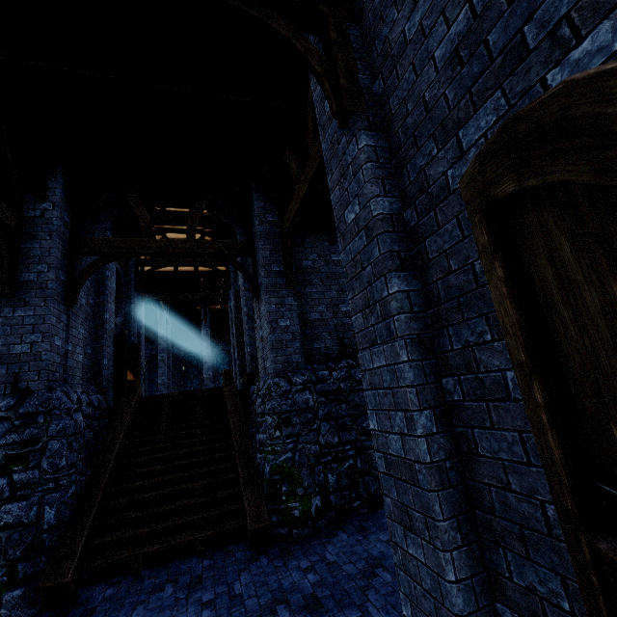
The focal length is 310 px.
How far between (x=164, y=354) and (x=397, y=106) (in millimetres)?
22574

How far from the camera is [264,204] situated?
28.0 feet

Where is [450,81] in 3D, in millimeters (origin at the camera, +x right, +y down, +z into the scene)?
(1047, -1672, 2271)

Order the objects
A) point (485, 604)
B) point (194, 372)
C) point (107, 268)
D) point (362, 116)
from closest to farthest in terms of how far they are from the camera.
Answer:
point (485, 604) < point (362, 116) < point (107, 268) < point (194, 372)

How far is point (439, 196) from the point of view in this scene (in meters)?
2.43

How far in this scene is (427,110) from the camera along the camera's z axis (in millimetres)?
2508

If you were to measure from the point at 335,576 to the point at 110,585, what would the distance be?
152 inches

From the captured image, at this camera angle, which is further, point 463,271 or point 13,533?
point 13,533

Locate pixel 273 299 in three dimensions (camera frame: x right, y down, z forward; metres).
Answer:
(-0.89, -0.23, 7.84)

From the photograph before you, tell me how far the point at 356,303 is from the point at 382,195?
107 centimetres

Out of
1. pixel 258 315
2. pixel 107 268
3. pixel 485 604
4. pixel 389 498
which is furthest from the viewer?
pixel 107 268

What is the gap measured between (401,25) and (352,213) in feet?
5.43

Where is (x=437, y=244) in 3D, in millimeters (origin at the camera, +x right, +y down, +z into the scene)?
(1033, -515, 2477)

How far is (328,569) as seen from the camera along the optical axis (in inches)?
189

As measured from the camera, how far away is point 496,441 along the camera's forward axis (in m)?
2.06

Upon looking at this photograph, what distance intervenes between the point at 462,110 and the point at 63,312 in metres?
8.19

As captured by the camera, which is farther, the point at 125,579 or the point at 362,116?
the point at 125,579

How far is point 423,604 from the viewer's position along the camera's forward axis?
238 cm

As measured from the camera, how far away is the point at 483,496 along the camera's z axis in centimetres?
217

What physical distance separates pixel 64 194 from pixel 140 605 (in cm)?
822

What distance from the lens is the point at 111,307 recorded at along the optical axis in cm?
1062

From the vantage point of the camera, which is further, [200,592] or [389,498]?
[200,592]

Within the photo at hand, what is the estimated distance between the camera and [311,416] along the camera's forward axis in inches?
275
